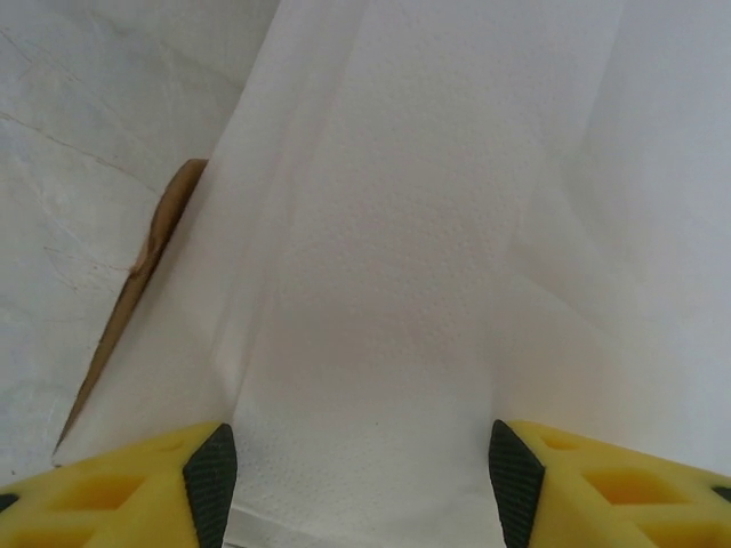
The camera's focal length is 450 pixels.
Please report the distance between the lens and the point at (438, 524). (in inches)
4.1 inches

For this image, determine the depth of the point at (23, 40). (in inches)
4.5 inches

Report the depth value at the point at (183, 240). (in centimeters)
9.1 centimeters

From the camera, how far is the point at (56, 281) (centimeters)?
12.9 centimeters

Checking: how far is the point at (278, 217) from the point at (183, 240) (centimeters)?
2.0 centimeters

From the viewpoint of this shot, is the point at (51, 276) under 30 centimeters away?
Yes

